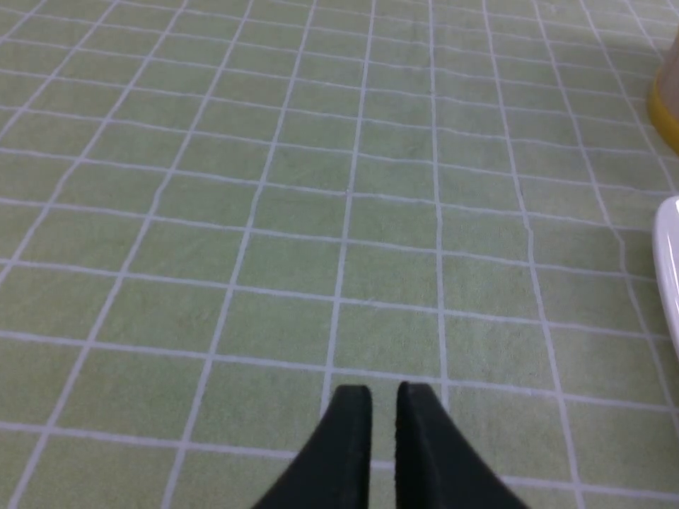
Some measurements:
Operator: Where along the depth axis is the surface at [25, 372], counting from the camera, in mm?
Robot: Approx. 254 mm.
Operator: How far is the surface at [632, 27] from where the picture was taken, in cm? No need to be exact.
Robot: Approx. 60 cm.
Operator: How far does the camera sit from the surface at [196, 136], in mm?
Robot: Approx. 388 mm.
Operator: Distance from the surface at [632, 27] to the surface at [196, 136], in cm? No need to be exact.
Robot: Approx. 44 cm.
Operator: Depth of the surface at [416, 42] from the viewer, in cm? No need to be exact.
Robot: Approx. 52 cm.
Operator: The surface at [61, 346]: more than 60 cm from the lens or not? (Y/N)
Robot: N.
